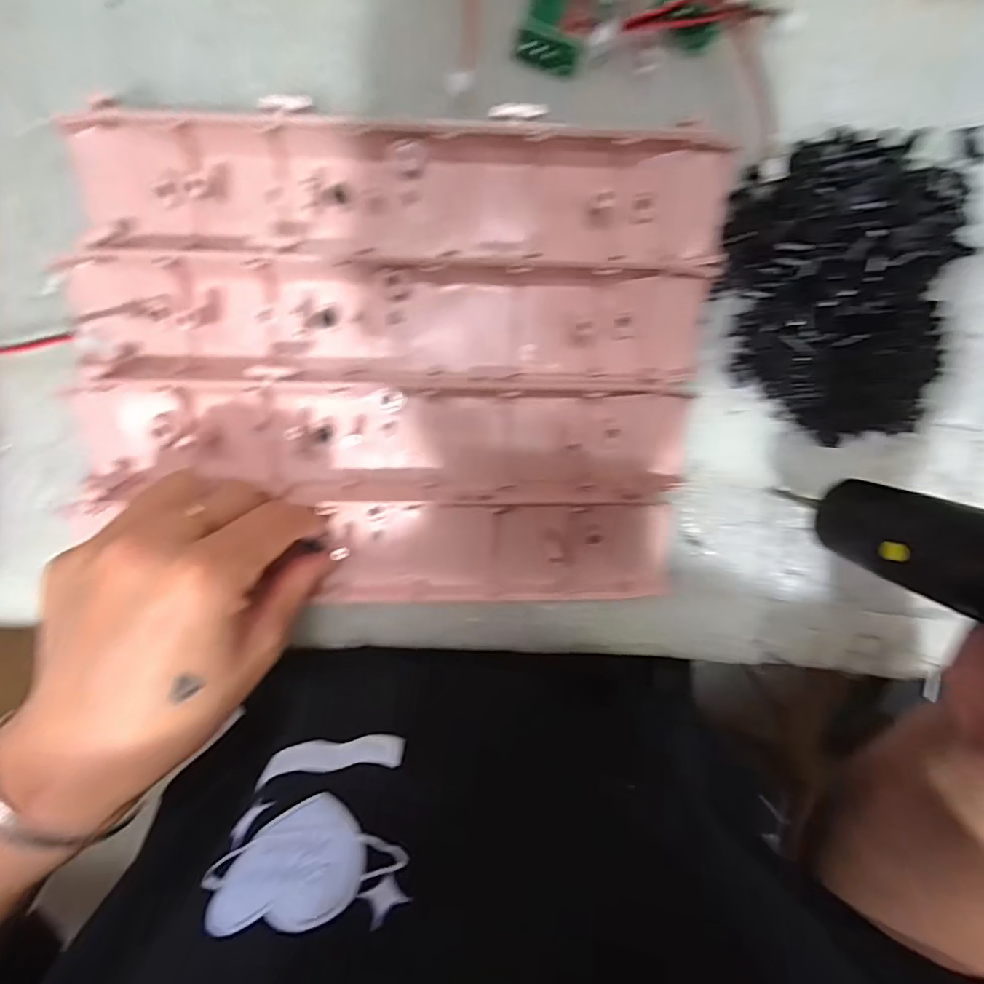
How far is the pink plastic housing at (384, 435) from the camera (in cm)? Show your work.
Opposite edges: (85, 439), (683, 439)
Physical size ≈ 27.1 cm
Size in the image = 683 − 85 = 598 px
Focal length ≈ 530 px
Depth = focal length × physical size / size in the image = 530 × 27.1 / 598 = 24.0 cm
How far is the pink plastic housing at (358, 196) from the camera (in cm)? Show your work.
Opposite edges: (75, 175), (726, 205)
Physical size ≈ 27.9 cm
Size in the image = √((726 − 75)² + (205 − 175)²) = 652 px
Depth = focal length × physical size / size in the image = 530 × 27.9 / 652 = 22.7 cm
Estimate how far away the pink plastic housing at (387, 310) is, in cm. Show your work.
Opposite edges: (76, 306), (699, 330)
Physical size ≈ 27.5 cm
Size in the image = √((699 − 76)² + (330 − 306)²) = 623 px
Depth = focal length × physical size / size in the image = 530 × 27.5 / 623 = 23.4 cm
